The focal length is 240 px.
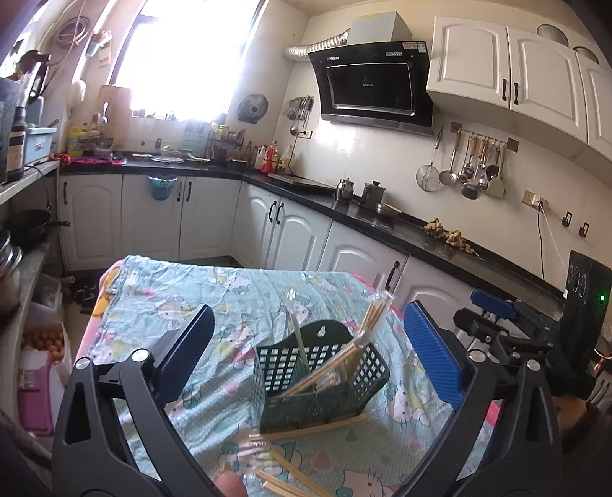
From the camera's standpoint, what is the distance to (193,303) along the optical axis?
47.4 cm

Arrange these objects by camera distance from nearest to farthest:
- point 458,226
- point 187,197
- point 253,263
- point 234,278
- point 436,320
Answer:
point 234,278 → point 436,320 → point 458,226 → point 187,197 → point 253,263

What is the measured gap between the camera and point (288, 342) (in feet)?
0.944

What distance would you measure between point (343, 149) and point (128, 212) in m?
1.528

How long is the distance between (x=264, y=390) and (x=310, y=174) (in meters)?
1.820

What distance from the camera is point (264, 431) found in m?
0.249

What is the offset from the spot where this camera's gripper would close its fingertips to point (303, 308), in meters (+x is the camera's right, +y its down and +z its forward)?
(-0.004, 0.127, 0.447)

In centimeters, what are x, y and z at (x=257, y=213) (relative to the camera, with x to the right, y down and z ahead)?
(-30.5, -19.4, 148.5)

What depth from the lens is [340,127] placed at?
65.33 inches

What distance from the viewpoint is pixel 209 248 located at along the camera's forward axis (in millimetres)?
1626

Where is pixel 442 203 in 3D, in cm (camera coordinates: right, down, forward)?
(79.7, -23.1, 119.5)

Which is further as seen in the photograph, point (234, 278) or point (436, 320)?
point (436, 320)

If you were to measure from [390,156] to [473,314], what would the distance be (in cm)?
145.6

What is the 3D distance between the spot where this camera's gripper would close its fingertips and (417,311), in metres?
0.061

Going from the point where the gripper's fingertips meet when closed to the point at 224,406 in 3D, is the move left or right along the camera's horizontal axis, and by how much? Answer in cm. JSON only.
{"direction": "left", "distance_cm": 12.0}

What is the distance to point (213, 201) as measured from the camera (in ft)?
4.882

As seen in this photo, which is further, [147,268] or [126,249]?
[126,249]

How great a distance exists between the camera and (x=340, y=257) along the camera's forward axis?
105.9cm

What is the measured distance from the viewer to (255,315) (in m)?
0.500

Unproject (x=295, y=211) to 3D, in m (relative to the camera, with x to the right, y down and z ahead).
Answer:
(-0.056, -0.173, 1.249)

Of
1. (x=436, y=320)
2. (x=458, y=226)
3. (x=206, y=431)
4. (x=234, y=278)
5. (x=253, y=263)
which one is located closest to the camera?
(x=206, y=431)

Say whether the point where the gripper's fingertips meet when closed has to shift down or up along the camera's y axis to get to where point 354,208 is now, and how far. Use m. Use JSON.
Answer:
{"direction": "up", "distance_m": 0.222}

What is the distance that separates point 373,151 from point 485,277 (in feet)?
3.717

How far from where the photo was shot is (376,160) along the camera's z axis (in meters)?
1.470

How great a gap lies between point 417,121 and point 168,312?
4.841 ft

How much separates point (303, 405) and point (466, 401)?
0.258 metres

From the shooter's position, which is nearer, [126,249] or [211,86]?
[126,249]
